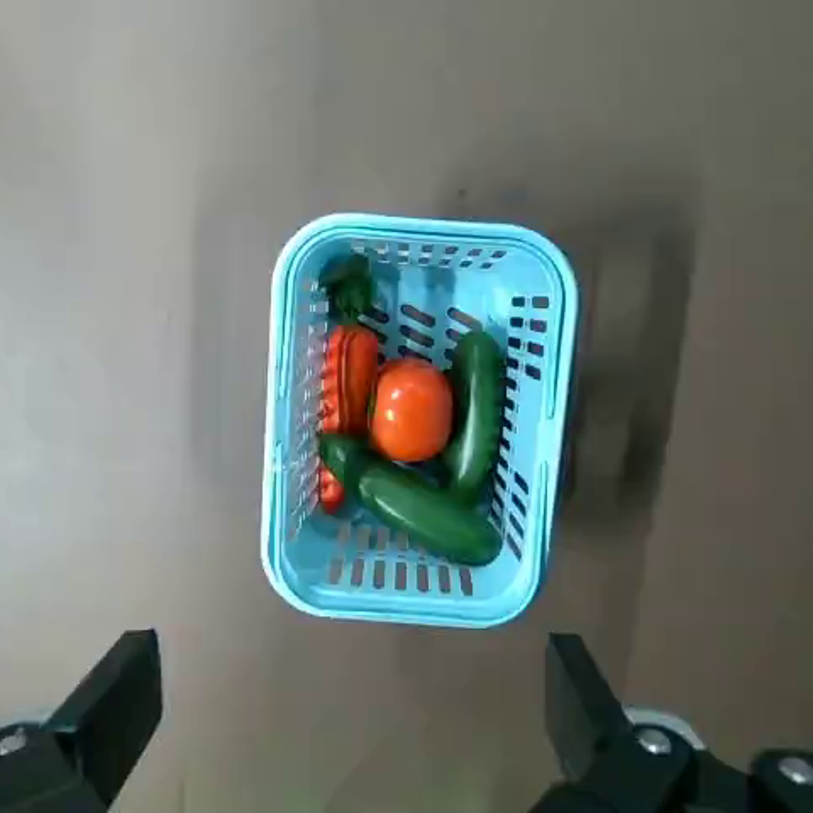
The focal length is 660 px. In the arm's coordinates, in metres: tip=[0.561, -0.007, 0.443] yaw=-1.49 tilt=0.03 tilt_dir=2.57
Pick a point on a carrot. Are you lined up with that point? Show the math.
Carrot: pixel (344, 388)
Where the gripper would land: (393, 413)
Error right in the picture ≈ -0.041 m
Error up in the picture ≈ 0.016 m
Picture right, in the arm's axes = (cos(yaw), sin(yaw)) = (cos(-1.49), sin(-1.49)) = (0.081, -0.997)
Picture up, in the arm's axes = (-sin(yaw), cos(yaw)) = (0.997, 0.081)
Move = error right × picture right + error up × picture up = -0.041 × (0.081, -0.997) + 0.016 × (0.997, 0.081) = (0.013, 0.042) m
Target = tip + move = (0.561, -0.007) + (0.013, 0.042) = (0.574, 0.035) m
Distance to move = √(0.013² + 0.042²) = 0.044 m
Lined up (within 0.02 m)? 0.044 ≥ 0.02, so no
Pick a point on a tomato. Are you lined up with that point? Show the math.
Tomato: pixel (412, 410)
Where the gripper would land: (393, 413)
Error right in the picture ≈ 0.015 m
Error up in the picture ≈ 0.003 m
Picture right, in the arm's axes = (cos(yaw), sin(yaw)) = (cos(-1.49), sin(-1.49)) = (0.081, -0.997)
Picture up, in the arm's axes = (-sin(yaw), cos(yaw)) = (0.997, 0.081)
Move = error right × picture right + error up × picture up = 0.015 × (0.081, -0.997) + 0.003 × (0.997, 0.081) = (0.004, -0.015) m
Target = tip + move = (0.561, -0.007) + (0.004, -0.015) = (0.565, -0.022) m
Distance to move = √(0.004² + (-0.015)²) = 0.016 m
Lined up (within 0.02 m)? 0.016 < 0.02, so yes
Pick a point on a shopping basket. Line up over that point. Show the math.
Shopping basket: pixel (293, 588)
Where the gripper would land: (393, 413)
Error right in the picture ≈ -0.070 m
Error up in the picture ≈ -0.115 m
Picture right, in the arm's axes = (cos(yaw), sin(yaw)) = (cos(-1.49), sin(-1.49)) = (0.081, -0.997)
Picture up, in the arm's axes = (-sin(yaw), cos(yaw)) = (0.997, 0.081)
Move = error right × picture right + error up × picture up = -0.070 × (0.081, -0.997) + (-0.115) × (0.997, 0.081) = (-0.120, 0.060) m
Target = tip + move = (0.561, -0.007) + (-0.120, 0.060) = (0.441, 0.053) m
Distance to move = √((-0.120)² + 0.060²) = 0.134 m
Lined up before the move (within 0.02 m)? 0.134 ≥ 0.02, so no
